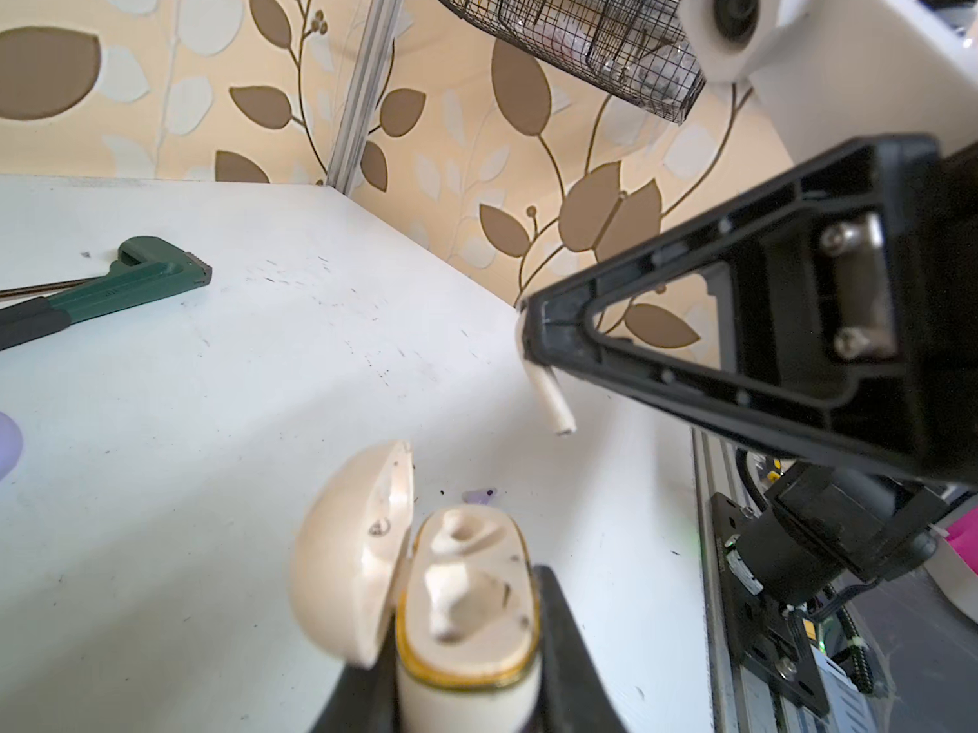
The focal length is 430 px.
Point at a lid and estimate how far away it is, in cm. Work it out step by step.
Location: (356, 525)
Opposite edges: (298, 535), (401, 558)
Apparent size = √((401 − 298)² + (558 − 535)²) = 106 px
Actual size ≈ 1.8 cm
Depth = focal length × actual size ÷ apparent size = 430 × 1.8 ÷ 106 = 7.3 cm
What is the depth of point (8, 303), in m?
0.289
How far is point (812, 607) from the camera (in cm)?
35.7
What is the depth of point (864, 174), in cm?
9.0
